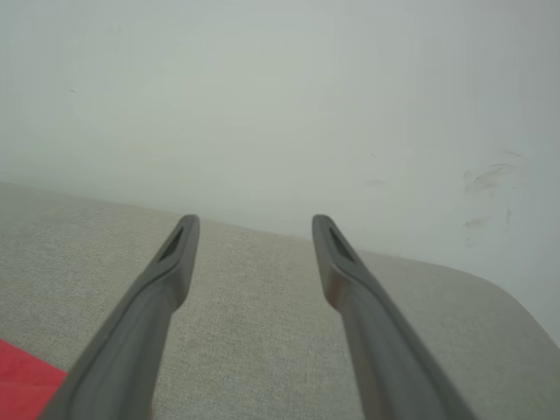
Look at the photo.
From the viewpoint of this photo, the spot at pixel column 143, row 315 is 2.5 inches away.
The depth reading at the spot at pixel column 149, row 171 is 23.9 inches.
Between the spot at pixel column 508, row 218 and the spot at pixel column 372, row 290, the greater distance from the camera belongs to the spot at pixel column 508, row 218.
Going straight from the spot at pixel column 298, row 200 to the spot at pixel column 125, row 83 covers 16.6 inches.
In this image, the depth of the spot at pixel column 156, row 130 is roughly 22.4 inches.
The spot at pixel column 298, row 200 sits 23.9 inches from the camera.
